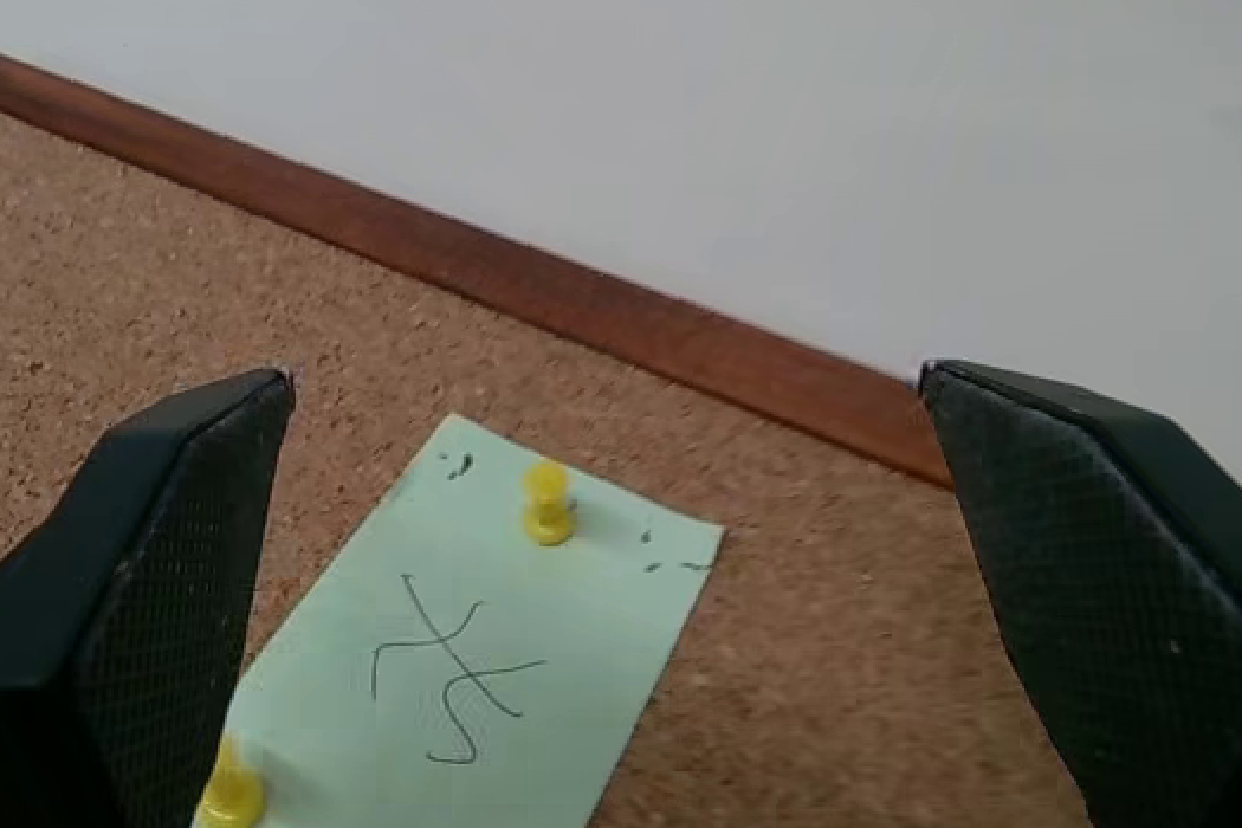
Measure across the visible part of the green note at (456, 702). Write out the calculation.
Actual size ≈ 5.0 cm
Opposite edges: (287, 620), (608, 776)
Apparent size = √((608 − 287)² + (776 − 620)²) = 357 px
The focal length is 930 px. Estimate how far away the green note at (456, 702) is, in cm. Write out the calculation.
Distance from the camera = focal length × actual size / apparent size = 930 × 5.0 / 357 = 13.0 cm
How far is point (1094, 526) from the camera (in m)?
0.073
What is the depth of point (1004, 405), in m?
0.088
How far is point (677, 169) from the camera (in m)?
0.222
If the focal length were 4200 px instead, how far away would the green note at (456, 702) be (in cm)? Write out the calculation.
Distance from the camera = focal length × actual size / apparent size = 4200 × 5.0 / 357 = 58.8 cm
